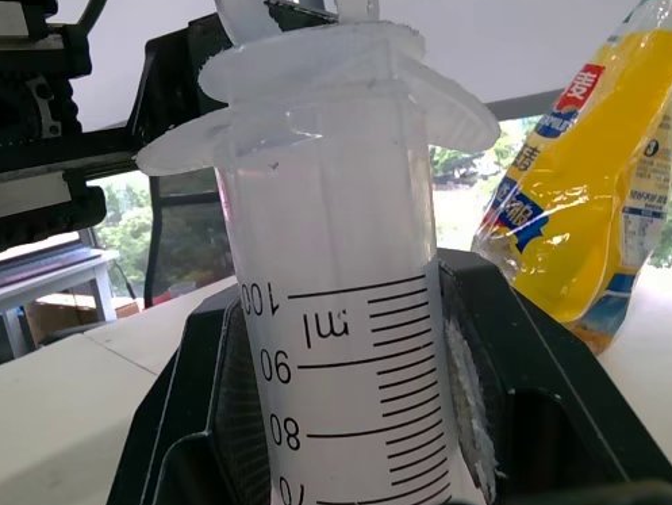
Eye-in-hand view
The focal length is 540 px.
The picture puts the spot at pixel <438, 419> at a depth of 0.085 m.
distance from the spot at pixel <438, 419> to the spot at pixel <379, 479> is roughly 0.013 m
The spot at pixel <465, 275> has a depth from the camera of 0.083 m.
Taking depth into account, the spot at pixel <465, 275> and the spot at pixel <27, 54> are 0.112 m apart.
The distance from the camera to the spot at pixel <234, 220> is 0.085 m.
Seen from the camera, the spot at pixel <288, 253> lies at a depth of 0.079 m.
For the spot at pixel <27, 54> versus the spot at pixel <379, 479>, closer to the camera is the spot at pixel <379, 479>.
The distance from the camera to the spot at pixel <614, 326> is 0.285 m.
